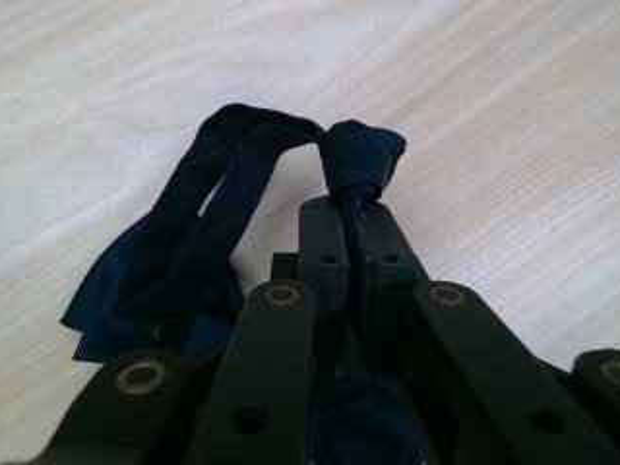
The 3D distance between the knotted dark cloth strip at [192, 223] and the spot at pixel [239, 99] comes to 0.051 m.
The segment joining the spot at pixel [423, 309] and the spot at pixel [452, 235] has a length of 0.079 m.
The spot at pixel [452, 235] sits 0.145 m from the camera.
The knotted dark cloth strip at [192, 223] and the spot at pixel [239, 99] differ in depth, and the closer of them is the knotted dark cloth strip at [192, 223].
The distance between the lens and the spot at pixel [421, 78] is 0.151 m.
The spot at pixel [117, 142] sits 0.141 m from the camera.
